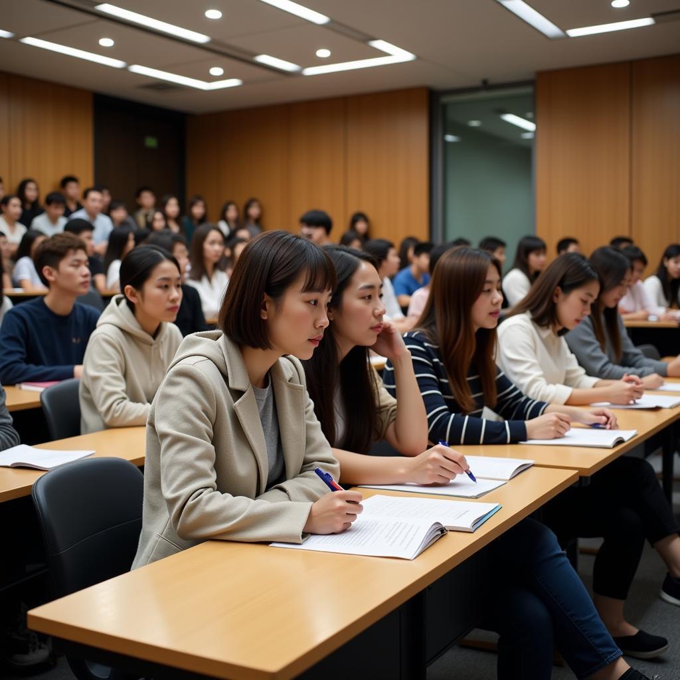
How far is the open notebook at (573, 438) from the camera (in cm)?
251.4
